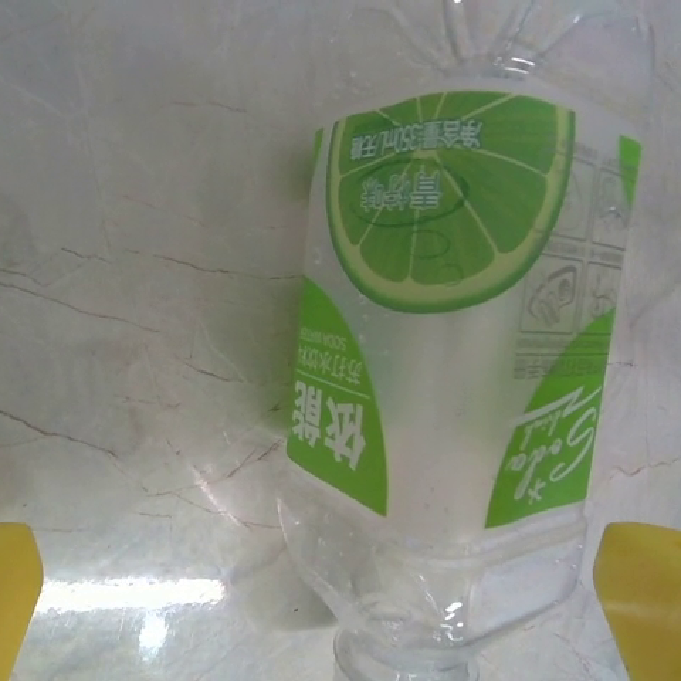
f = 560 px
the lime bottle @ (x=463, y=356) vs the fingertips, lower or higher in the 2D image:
Higher.
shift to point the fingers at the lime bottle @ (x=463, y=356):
2.3 cm right and 3.1 cm up.
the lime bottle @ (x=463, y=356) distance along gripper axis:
1.1 cm.
